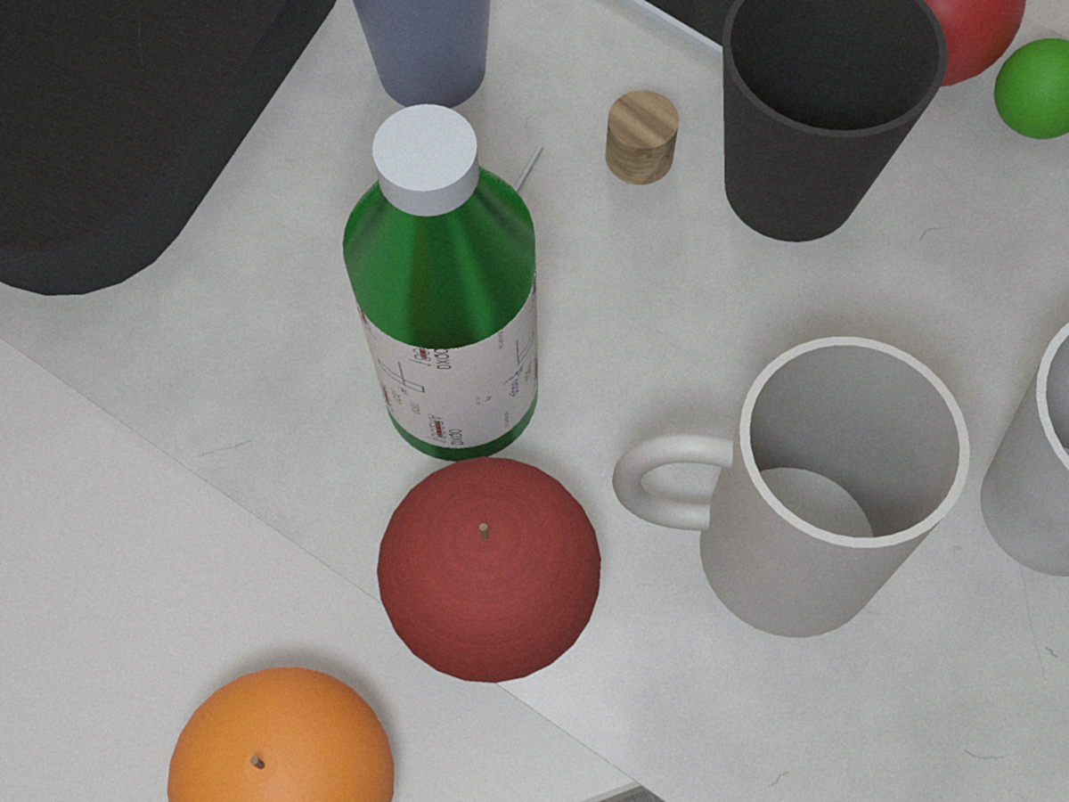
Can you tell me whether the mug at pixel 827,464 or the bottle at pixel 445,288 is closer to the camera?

the bottle

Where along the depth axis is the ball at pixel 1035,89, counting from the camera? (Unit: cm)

52.8 centimetres

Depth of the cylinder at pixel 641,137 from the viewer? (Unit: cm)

53.1 centimetres

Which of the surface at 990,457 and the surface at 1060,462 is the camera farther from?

the surface at 990,457

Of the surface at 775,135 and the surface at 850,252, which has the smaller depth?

the surface at 775,135

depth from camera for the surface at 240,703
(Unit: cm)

40.2 centimetres

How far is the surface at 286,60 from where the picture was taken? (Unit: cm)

57.3 centimetres

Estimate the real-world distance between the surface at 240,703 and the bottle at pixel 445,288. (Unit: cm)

14.9 centimetres

